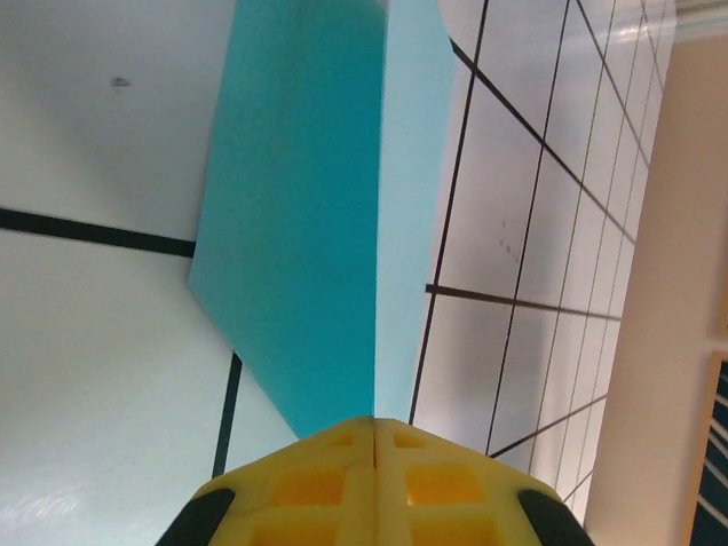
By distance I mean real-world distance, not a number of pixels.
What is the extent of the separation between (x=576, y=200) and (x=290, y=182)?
0.296 metres

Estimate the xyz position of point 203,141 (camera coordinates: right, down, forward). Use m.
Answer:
(-0.038, -0.031, 0.108)

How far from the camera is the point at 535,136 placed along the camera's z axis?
270mm

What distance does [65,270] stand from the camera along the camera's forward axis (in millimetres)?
89

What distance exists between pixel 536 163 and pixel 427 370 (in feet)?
0.494

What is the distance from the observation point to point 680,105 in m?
0.621

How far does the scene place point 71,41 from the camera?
0.084m

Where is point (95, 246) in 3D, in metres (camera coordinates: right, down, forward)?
(-0.055, -0.005, 0.093)

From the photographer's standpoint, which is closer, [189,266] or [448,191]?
[189,266]

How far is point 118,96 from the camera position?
92 mm

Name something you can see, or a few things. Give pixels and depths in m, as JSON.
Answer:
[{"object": "paper", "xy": [313, 218], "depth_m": 0.132}]

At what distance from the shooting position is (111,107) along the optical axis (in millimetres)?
91

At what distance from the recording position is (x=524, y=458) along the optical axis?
346 mm

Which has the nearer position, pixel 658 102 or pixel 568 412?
pixel 568 412

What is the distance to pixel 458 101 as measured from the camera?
0.640 ft

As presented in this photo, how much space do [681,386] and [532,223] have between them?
0.466 meters

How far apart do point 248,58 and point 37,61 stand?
0.155 feet

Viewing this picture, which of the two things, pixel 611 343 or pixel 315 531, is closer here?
pixel 315 531
